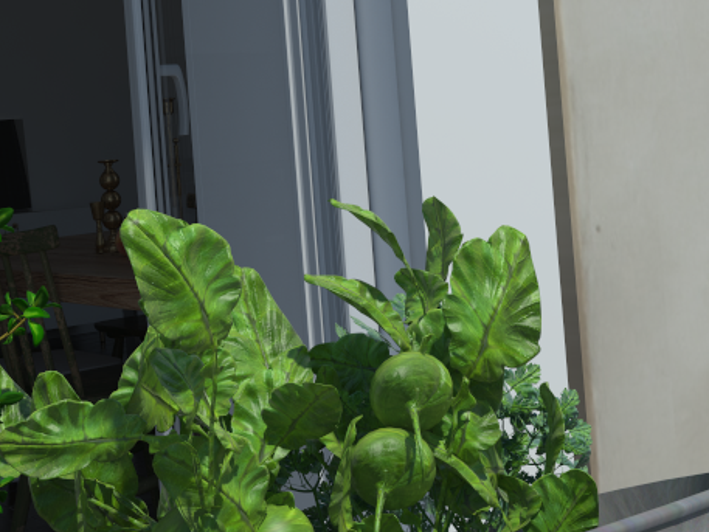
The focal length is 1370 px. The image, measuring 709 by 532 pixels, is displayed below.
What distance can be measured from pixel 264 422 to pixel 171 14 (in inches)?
559

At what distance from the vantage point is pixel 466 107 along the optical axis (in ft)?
6.13

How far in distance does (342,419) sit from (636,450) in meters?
1.42

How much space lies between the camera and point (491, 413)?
0.59m

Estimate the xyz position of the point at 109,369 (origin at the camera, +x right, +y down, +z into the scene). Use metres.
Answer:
(-0.60, 0.25, 3.45)

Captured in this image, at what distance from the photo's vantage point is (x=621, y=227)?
1.92 meters

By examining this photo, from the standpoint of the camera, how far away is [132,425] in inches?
18.9

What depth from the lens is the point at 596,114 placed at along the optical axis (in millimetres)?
1885

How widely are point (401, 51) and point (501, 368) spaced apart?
4.21 ft

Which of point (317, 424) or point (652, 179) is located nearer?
point (317, 424)

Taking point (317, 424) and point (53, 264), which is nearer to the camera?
point (317, 424)

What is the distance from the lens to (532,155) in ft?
6.37

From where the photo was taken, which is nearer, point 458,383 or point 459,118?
point 458,383

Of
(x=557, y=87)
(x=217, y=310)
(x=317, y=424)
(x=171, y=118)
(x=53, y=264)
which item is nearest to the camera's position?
(x=217, y=310)

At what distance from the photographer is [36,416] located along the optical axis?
488mm

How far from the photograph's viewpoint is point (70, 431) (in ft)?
1.59

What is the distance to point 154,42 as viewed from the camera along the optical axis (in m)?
13.8

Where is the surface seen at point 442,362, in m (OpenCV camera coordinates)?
(0.04, 0.04, 0.59)

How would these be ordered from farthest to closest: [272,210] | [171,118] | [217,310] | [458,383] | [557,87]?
[272,210]
[171,118]
[557,87]
[458,383]
[217,310]

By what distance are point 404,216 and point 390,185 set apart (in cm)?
5

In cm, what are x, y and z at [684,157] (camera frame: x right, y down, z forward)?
(49, -16, 199)

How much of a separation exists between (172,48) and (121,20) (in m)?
6.34

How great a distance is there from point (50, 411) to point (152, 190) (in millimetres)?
1905
